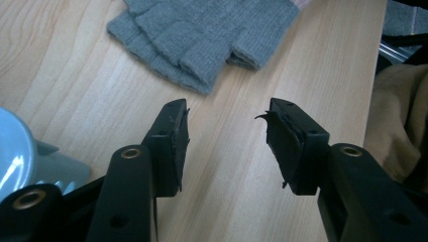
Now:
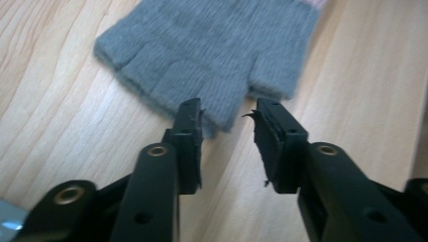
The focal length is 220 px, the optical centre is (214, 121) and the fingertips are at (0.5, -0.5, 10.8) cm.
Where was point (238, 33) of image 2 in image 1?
[231, 10]
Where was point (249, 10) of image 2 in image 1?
out of view
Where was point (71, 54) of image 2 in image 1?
[86, 33]
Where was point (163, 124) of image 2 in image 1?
[166, 86]
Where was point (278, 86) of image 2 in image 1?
[253, 54]
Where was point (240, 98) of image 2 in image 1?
[222, 59]
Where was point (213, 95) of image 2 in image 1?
[200, 53]
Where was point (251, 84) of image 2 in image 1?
[232, 49]
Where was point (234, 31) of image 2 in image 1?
[228, 7]
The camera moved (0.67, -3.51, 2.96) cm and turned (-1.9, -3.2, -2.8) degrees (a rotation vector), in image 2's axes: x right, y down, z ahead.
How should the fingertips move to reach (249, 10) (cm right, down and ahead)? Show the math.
Same point in image 1: out of view, so can't triangulate
Depth by eye ~ 15.0 cm
Right of the camera = (x - centre x) * depth / focal length = (249 - 214) * 15.0 / 220 = 2.4 cm
Down from the camera = (y - centre y) * depth / focal length = (10 - 121) * 15.0 / 220 = -7.6 cm
From the fingertips = (right, down, depth) - fingertips = (2.4, -7.6, 15.0) - (0.5, -0.5, 10.8) = (1.9, -7.1, 4.2) cm
Would the fingertips close on that exact spot? no
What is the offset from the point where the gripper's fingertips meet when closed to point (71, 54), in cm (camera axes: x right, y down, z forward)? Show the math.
Same point in image 1: (86, 33)
Lens distortion: small
With the camera's turn undone = (86, 33) rotated by (1.9, 3.2, 2.8) degrees = (105, 21)
Parallax in x = 105 - 71 = 34 px
Pixels from centre = 105 - 214 = -109 px
Depth = (focal length * move right - pixels from centre * move ahead) / parallax = (220 * 0.67 - (-109) * 2.96) / 34 = (147.4 - (-322.64)) / 34 = 470.04 / 34 = 13.8 cm
Right of the camera = (x - centre x) * depth / focal length = (71 - 214) * 13.8 / 220 = -9.0 cm
Down from the camera = (y - centre y) * depth / focal length = (54 - 121) * 13.8 / 220 = -4.2 cm
From the fingertips = (right, down, depth) - fingertips = (-9.0, -4.2, 13.8) - (0.5, -0.5, 10.8) = (-9.5, -3.7, 3.0) cm
Would the fingertips close on that exact spot? no
